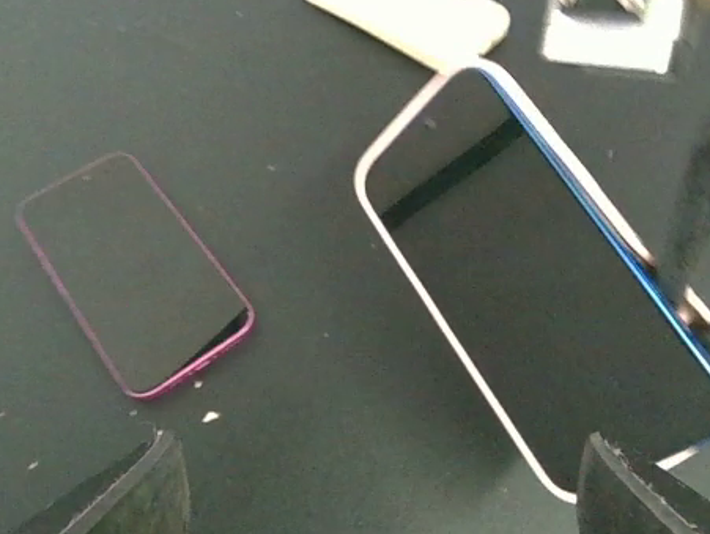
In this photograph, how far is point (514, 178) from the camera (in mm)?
209

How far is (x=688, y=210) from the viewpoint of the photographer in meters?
0.173

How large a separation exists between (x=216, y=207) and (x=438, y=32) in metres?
0.205

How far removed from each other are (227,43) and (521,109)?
0.296 meters

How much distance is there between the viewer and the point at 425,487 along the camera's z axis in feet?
0.888

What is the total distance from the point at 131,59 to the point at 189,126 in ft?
0.274

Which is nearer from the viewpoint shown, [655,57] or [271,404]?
[655,57]

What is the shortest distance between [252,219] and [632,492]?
0.977 ft

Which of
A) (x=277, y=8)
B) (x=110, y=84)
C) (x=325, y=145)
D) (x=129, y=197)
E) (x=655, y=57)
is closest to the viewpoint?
(x=655, y=57)

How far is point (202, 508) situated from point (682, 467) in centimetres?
21.3

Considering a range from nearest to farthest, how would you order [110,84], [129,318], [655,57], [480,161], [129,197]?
[655,57] → [480,161] → [129,318] → [129,197] → [110,84]

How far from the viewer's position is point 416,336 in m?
0.310

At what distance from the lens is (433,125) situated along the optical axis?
0.228 m

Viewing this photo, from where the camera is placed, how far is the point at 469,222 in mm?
224

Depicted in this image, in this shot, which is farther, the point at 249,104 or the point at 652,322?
the point at 249,104

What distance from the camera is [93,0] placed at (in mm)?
471

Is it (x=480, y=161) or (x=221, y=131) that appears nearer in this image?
(x=480, y=161)

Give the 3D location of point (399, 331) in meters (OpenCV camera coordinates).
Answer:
(0.022, 0.032, 0.312)

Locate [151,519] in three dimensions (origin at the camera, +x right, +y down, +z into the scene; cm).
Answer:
(-2.7, 3.4, 8.4)

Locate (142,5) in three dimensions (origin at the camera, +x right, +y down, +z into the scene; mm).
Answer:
(-159, -196, 466)

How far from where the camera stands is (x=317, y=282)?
1.081ft

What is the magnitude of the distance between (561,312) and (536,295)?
1.0cm

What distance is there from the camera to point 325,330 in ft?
1.031
